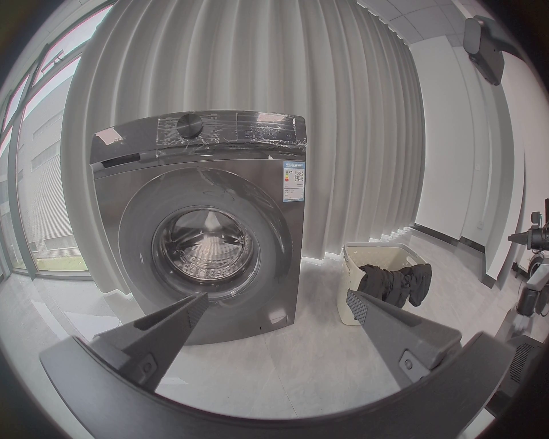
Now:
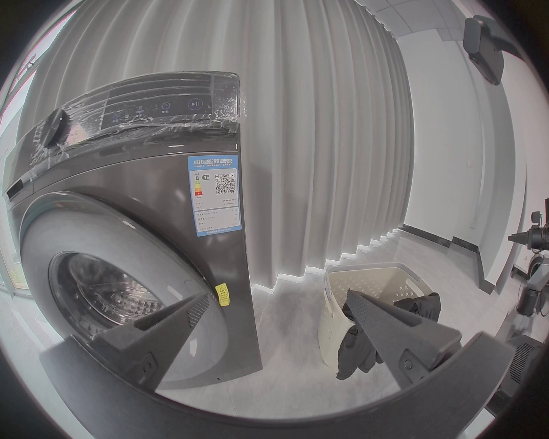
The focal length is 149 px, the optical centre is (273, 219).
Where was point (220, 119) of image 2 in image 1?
[299, 145]
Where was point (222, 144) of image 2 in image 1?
[299, 156]
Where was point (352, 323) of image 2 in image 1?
[364, 272]
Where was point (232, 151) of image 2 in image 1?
[302, 160]
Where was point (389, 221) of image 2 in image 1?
[399, 219]
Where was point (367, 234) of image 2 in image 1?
[378, 228]
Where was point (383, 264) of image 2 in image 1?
[388, 244]
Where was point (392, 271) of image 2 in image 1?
[396, 250]
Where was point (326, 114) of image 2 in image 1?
[345, 125]
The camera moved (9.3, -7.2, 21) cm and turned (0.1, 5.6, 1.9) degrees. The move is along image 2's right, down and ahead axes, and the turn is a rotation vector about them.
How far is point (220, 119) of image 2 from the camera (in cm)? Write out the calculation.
Match in image 1: (299, 145)
Lens distortion: too large to triangulate
Depth: about 15.9 cm
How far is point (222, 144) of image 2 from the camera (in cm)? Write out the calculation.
Match in image 1: (299, 156)
Lens distortion: too large to triangulate
Depth: about 18.0 cm
